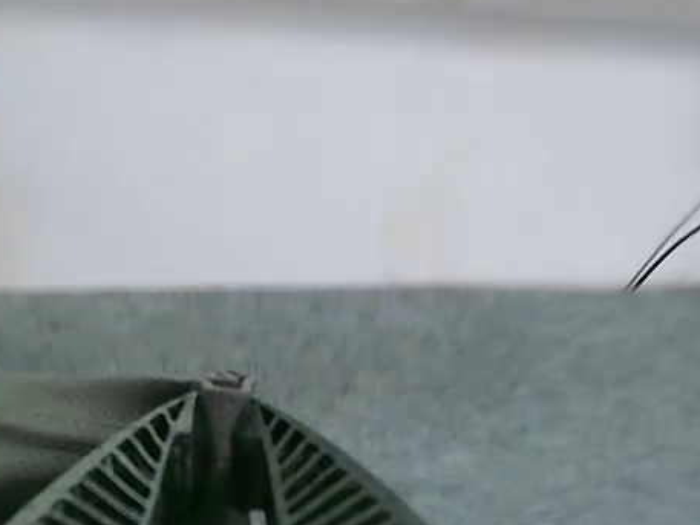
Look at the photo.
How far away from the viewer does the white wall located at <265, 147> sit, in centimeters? 47.5 cm.
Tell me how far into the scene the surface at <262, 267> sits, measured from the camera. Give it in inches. Roughly 21.2 in.
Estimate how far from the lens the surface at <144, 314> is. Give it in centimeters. It's 47.4 cm away.
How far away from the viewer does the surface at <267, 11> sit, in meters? Somewhere near 0.416 m.
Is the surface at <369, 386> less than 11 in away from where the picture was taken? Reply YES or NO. NO.
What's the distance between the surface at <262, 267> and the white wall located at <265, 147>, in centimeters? My estimate is 10.5 cm.
